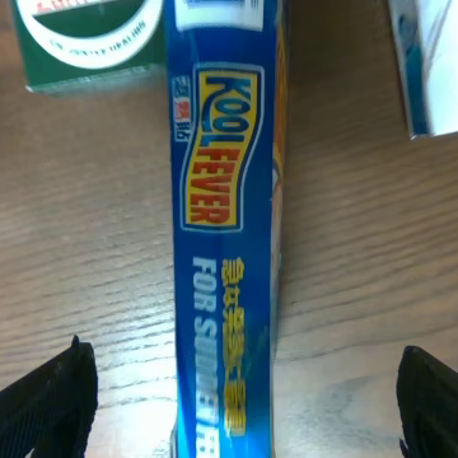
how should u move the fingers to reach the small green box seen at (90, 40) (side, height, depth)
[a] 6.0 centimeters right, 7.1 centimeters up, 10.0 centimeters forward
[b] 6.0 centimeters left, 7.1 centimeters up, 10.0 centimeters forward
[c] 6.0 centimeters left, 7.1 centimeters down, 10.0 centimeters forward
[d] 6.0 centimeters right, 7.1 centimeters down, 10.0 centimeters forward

b

